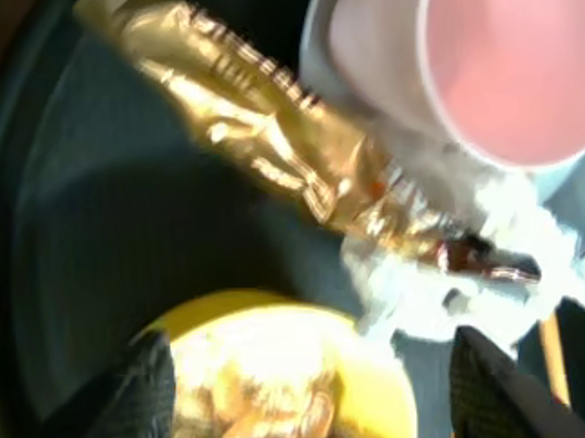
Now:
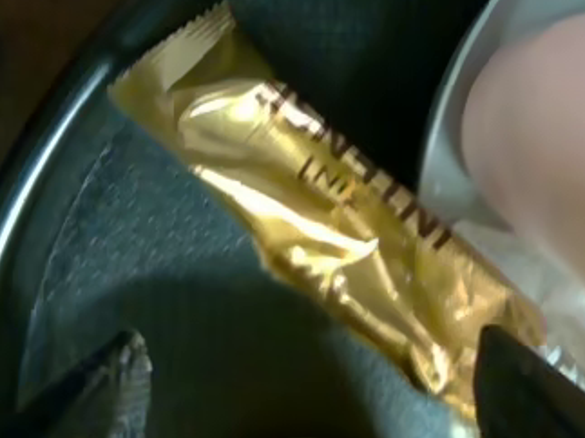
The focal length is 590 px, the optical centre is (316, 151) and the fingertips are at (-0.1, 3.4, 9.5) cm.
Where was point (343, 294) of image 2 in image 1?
[253, 159]
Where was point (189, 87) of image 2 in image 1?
[129, 9]
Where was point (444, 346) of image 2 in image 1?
[327, 185]
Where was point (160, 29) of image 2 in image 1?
out of view
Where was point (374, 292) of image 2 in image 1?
[275, 153]
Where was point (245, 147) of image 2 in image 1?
[172, 50]
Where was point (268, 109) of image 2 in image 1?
[187, 21]
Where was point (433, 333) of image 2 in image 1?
[319, 177]
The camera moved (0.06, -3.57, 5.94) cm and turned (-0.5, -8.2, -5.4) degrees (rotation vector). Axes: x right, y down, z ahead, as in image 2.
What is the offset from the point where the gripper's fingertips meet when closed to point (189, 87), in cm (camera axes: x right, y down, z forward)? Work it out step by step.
Match in image 1: (129, 9)
Lens distortion: small
Corrected for the turn = (129, 9) rotated by (0.5, 8.2, 5.4) degrees = (232, -4)
Shift in y = -4 - 87 = -91 px
Pixels from centre = -4 - 151 = -155 px
Depth = (focal length × move down - pixels from centre × move ahead) / shift = (590 × (-3.57) - (-155) × 5.94) / (-91) = (-2106.3 - (-920.7)) / (-91) = -1185.6 / (-91) = 13.0 cm
Right of the camera = (x - centre x) × depth / focal length = (189 - 316) × 13.0 / 590 = -2.8 cm
Down from the camera = (y - centre y) × depth / focal length = (87 - 151) × 13.0 / 590 = -1.4 cm
Offset = (right, down, depth) - fingertips = (-2.8, -1.4, 13.0) - (-0.1, 3.4, 9.5) = (-2.7, -4.8, 3.5) cm
Would the fingertips close on that exact spot? no
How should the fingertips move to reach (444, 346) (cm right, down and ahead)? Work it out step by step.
Match in image 1: (327, 185)
Lens distortion: small
Corrected for the turn = (327, 185) rotated by (0.5, 8.2, 5.4) degrees = (409, 185)
Shift in y = 185 - 346 = -161 px
Pixels from centre = 185 - 151 = 34 px
Depth = (focal length × move down - pixels from centre × move ahead) / shift = (590 × (-3.57) - 34 × 5.94) / (-161) = (-2106.3 - 201.96) / (-161) = -2308.26 / (-161) = 14.3 cm
Right of the camera = (x - centre x) × depth / focal length = (444 - 316) × 14.3 / 590 = 3.1 cm
Down from the camera = (y - centre y) × depth / focal length = (346 - 151) × 14.3 / 590 = 4.7 cm
Offset = (right, down, depth) - fingertips = (3.1, 4.7, 14.3) - (-0.1, 3.4, 9.5) = (3.2, 1.3, 4.8) cm
Would the fingertips close on that exact spot? no
